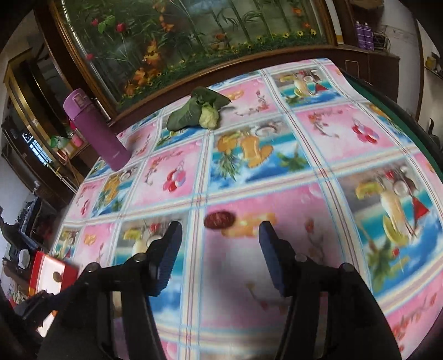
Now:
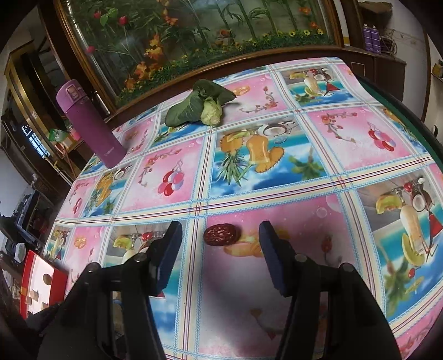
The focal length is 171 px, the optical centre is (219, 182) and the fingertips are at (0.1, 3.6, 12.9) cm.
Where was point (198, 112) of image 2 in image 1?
[197, 117]
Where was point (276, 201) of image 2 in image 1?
[265, 191]
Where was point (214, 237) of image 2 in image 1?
[213, 223]
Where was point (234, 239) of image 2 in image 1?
[230, 224]
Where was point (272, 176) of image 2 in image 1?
[261, 171]
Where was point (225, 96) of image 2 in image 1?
[220, 101]
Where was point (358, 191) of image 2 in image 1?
[339, 179]
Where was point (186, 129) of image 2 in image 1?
[186, 132]
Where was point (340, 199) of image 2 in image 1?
[321, 187]
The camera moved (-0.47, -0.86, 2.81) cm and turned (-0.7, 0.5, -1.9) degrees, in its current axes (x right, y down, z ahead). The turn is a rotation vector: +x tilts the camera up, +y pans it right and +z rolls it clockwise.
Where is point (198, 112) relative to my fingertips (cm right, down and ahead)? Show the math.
In image 1: (197, 117)
Lens distortion: small
Corrected for the turn = (197, 117) rotated by (0.7, -0.5, 1.9) degrees = (198, 114)
Parallax in y = 114 - 112 = 2 px, too small to triangulate
Depth by eye ≈ 26.3 cm
Right of the camera ≈ -3.4 cm
Down from the camera ≈ -11.5 cm
From the fingertips = (right, down, depth) - fingertips = (-3.4, -11.5, 26.3) - (0.1, 3.6, 12.9) = (-3.5, -15.1, 13.4) cm
Is that point where the fingertips would close? no
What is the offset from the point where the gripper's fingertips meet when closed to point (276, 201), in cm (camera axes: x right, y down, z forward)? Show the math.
In image 1: (265, 191)
Lens distortion: small
Corrected for the turn = (265, 191) rotated by (0.7, -0.5, 1.9) degrees = (263, 190)
Parallax in x = 263 - 276 = -13 px
Pixels from centre = 263 - 219 = 44 px
Depth = (focal length * move right - pixels from centre * move ahead) / parallax = (171 * (-0.47) - 44 * 2.81) / (-13) = (-80.37 - 123.64) / (-13) = -204.01 / (-13) = 15.7 cm
Right of the camera ≈ 5.4 cm
Down from the camera ≈ 1.8 cm
From the fingertips = (right, down, depth) - fingertips = (5.4, 1.8, 15.7) - (0.1, 3.6, 12.9) = (5.3, -1.8, 2.8) cm
Is that point where the fingertips would close? no
